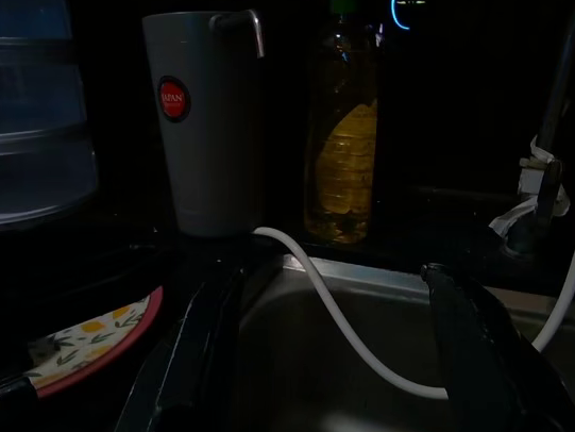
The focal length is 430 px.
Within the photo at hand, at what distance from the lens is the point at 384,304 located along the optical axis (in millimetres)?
453

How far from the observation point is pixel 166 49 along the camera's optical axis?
43.7cm

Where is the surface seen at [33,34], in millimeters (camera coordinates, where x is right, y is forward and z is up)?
(-314, 538, 224)

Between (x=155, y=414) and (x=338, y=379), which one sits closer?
(x=155, y=414)

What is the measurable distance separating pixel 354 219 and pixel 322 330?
0.13 meters

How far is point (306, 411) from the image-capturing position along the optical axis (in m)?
0.49

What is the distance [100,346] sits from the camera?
0.31 meters

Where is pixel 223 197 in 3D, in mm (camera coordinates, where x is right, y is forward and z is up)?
(-71, 484, 21)

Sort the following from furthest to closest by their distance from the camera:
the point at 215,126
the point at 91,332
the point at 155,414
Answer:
the point at 215,126, the point at 91,332, the point at 155,414

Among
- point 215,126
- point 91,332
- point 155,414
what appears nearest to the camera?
point 155,414

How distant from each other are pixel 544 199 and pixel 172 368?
40.2cm

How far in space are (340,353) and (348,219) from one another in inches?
5.89

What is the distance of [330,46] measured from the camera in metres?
0.44

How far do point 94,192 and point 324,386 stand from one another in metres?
0.41

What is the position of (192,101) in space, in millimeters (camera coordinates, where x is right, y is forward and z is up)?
(-97, 443, 117)

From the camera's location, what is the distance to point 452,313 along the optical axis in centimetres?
9.0

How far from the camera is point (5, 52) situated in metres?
0.49

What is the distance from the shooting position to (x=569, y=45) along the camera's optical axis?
1.198 ft

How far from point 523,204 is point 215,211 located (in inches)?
12.53

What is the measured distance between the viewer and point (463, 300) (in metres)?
0.09

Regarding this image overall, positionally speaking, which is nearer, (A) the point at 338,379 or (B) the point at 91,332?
(B) the point at 91,332

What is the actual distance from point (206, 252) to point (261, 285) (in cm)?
7.2

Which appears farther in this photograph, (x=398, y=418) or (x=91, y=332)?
(x=398, y=418)
